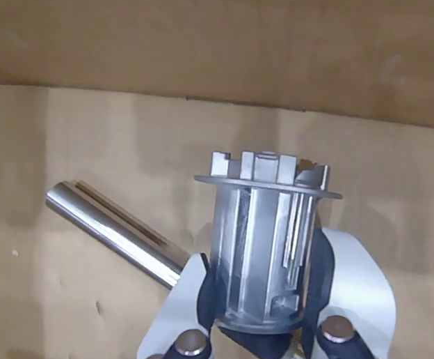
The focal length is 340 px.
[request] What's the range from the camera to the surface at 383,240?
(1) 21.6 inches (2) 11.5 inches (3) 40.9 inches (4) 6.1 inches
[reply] 4
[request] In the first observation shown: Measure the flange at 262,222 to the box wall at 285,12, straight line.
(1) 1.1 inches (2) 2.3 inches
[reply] 2
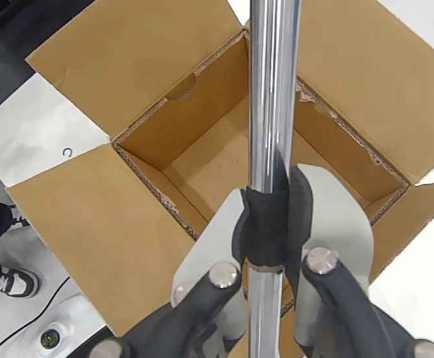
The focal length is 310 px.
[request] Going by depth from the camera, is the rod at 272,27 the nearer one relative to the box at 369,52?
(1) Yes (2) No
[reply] 1
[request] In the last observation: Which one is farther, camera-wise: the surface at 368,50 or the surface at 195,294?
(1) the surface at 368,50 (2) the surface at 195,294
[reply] 1
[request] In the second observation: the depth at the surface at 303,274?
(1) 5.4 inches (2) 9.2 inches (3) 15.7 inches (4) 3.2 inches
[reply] 4
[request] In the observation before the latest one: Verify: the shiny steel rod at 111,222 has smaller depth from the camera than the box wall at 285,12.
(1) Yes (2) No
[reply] 2
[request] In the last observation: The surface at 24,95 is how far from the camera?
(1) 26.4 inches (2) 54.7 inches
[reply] 1
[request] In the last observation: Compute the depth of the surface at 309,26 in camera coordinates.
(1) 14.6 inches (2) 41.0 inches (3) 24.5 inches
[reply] 1
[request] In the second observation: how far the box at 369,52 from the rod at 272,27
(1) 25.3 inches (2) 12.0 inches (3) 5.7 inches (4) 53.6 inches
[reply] 2
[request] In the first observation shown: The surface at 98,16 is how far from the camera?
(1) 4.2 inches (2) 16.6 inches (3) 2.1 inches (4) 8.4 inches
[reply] 1
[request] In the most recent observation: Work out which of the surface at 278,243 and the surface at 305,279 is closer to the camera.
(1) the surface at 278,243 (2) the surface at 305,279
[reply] 2
